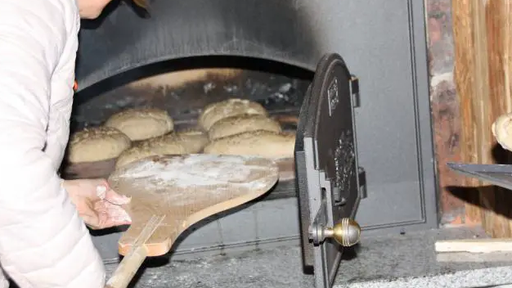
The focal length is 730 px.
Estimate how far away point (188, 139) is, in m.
2.357
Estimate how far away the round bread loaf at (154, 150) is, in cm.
225.4
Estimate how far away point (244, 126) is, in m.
2.348
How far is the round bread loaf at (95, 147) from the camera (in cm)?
228.9
